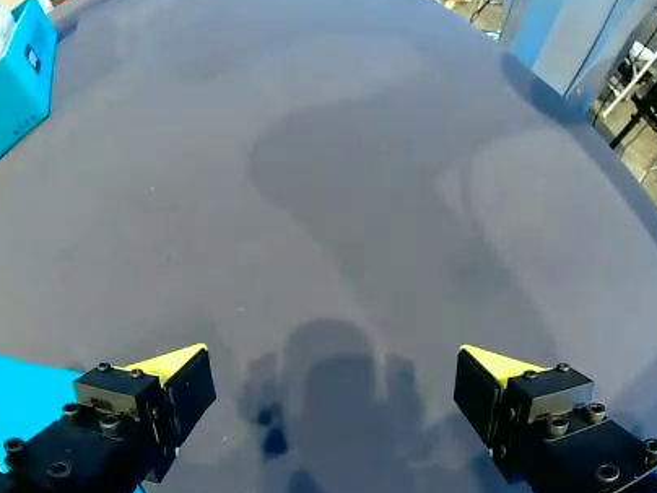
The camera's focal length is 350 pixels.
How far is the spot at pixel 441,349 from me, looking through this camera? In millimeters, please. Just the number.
255
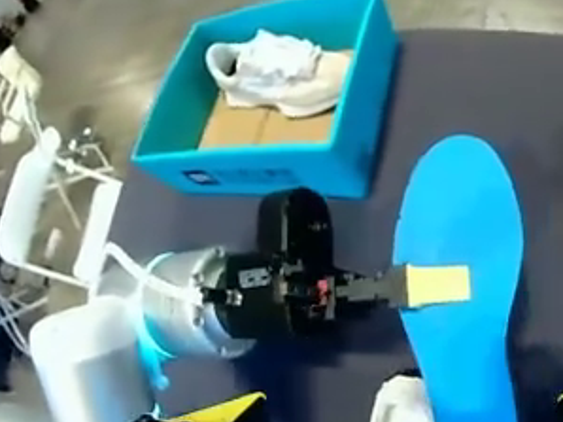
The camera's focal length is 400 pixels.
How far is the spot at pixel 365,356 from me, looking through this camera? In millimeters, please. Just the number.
479
